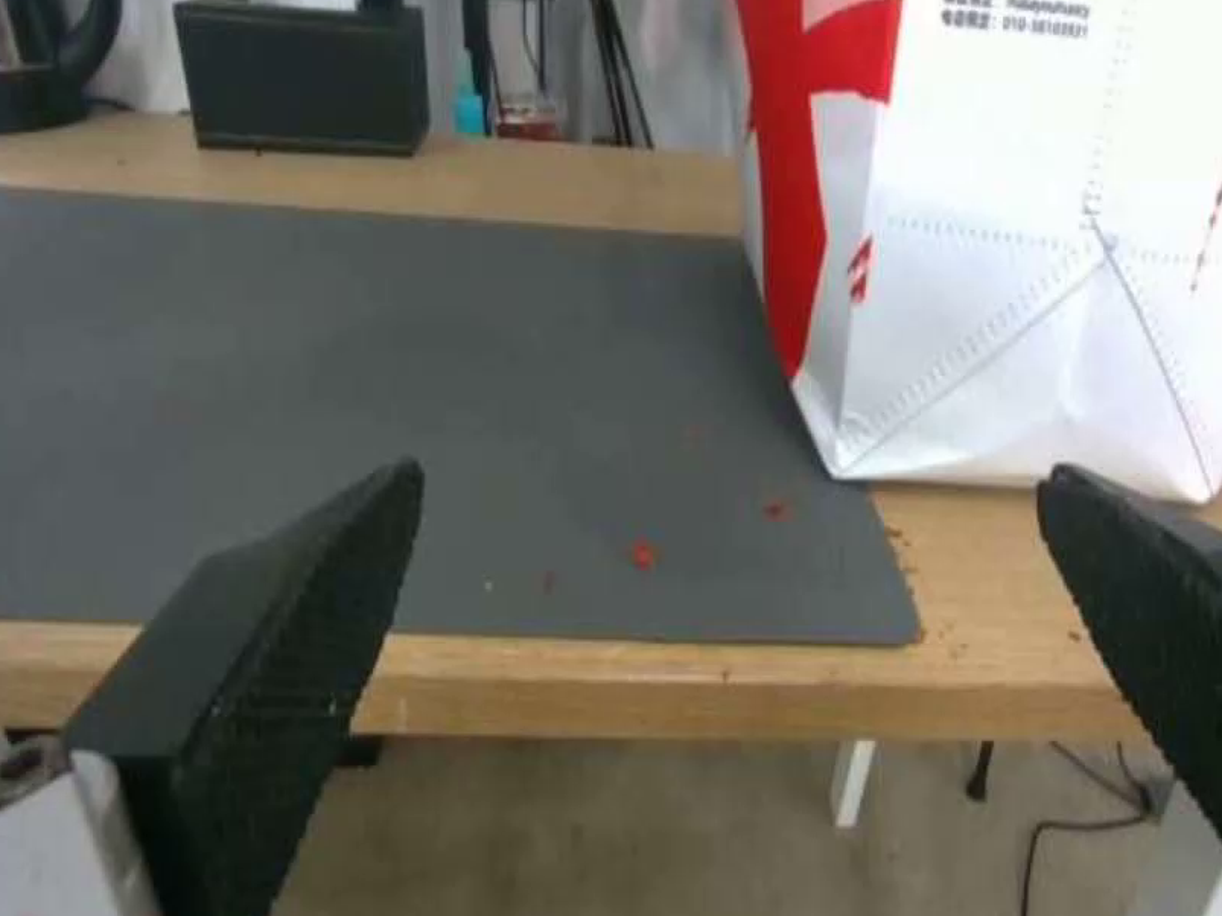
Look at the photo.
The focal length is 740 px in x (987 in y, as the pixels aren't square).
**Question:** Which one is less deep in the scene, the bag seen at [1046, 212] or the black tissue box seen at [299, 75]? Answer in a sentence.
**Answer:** That would be the bag.

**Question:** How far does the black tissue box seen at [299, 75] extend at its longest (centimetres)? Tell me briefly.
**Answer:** Best guess, 21.5 cm.

